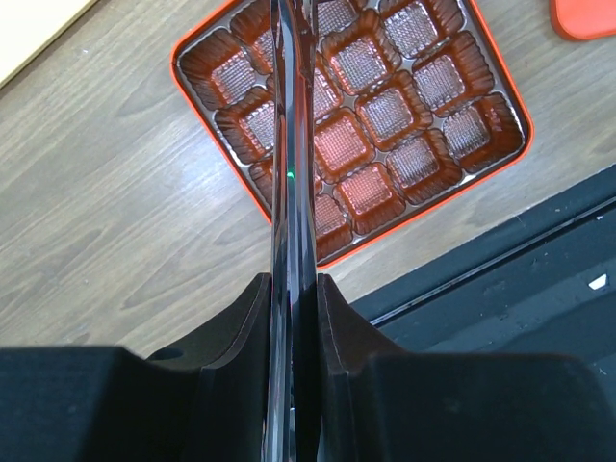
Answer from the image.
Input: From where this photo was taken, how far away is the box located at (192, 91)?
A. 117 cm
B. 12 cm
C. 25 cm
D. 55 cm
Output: C. 25 cm
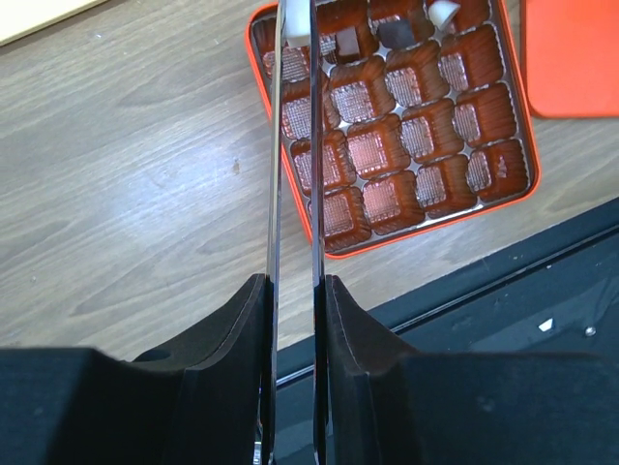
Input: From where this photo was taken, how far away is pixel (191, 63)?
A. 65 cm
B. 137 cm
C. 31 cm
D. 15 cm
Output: C. 31 cm
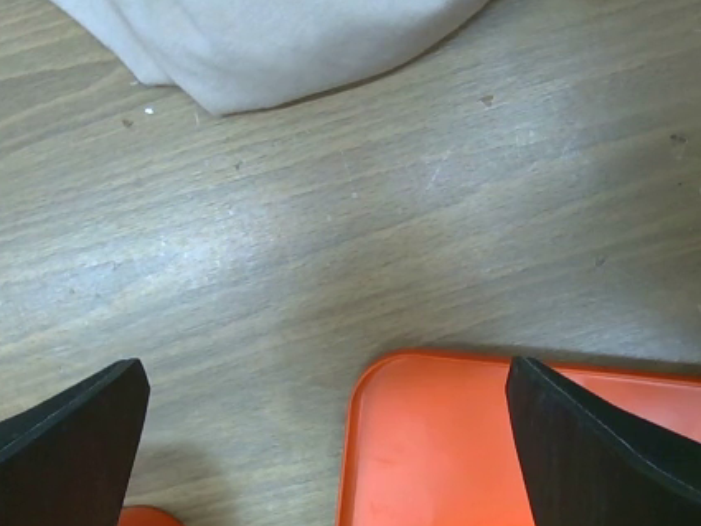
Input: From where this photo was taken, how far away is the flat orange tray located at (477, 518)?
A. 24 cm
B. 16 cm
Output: A. 24 cm
